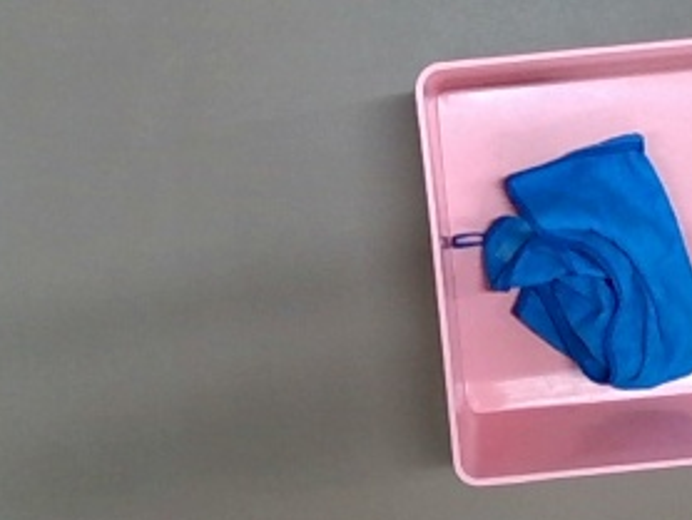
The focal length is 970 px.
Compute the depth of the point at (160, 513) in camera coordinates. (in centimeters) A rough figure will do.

Somewhere near 69 cm.

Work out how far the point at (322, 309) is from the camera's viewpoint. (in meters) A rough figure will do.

It's 0.65 m away.

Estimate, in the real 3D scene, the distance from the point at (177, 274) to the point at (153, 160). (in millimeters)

Approximately 78 mm.

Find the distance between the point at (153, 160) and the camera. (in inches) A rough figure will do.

The point at (153, 160) sits about 26 in away.

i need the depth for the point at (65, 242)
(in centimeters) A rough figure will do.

It's 66 cm away.

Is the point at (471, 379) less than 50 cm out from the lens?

no

